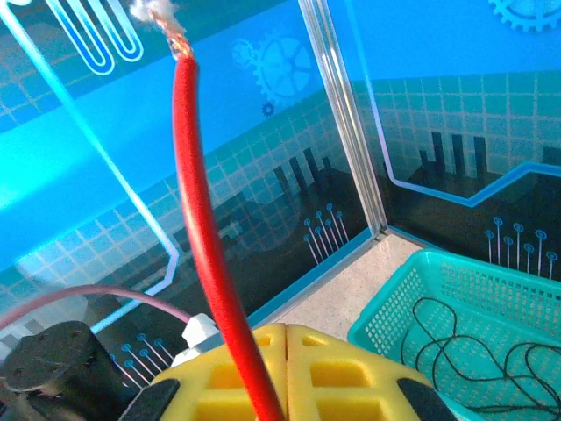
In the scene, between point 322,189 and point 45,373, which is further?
point 322,189

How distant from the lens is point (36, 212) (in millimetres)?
584

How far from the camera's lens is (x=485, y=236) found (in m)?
0.69

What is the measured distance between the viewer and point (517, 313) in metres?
0.58

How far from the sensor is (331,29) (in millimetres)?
708

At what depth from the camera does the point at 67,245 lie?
623 millimetres

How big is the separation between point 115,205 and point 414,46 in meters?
0.61

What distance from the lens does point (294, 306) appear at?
0.83 meters

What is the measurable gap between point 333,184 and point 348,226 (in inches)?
5.45

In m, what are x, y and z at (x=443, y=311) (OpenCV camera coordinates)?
(0.313, 0.189, 0.661)

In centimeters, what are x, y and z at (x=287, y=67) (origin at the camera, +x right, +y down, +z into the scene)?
(1.3, -31.0, 72.2)

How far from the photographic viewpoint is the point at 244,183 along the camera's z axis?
29.75 inches

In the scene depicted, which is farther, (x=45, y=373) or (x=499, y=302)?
(x=499, y=302)

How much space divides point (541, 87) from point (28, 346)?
2.087 ft

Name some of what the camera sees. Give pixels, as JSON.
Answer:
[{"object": "red cable", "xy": [203, 228]}]

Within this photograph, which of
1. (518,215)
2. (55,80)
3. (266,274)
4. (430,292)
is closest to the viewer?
(55,80)

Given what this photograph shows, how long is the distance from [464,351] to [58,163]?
2.508 ft

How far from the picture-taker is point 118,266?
0.68 metres
